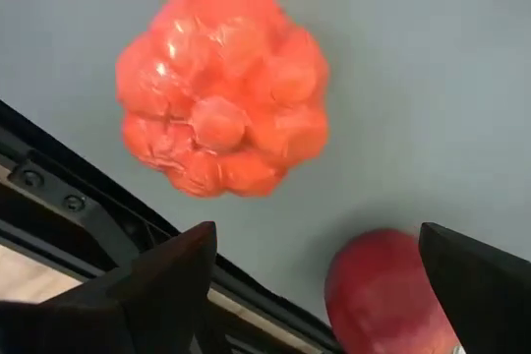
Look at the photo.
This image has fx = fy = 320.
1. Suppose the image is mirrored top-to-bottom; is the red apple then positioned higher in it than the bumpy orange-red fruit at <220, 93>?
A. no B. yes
B.
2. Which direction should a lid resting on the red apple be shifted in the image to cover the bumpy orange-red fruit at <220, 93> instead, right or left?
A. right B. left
B.
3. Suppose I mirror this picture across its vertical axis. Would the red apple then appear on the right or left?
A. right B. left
B.
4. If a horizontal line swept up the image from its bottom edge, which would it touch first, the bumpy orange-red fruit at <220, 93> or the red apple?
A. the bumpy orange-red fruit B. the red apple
B.
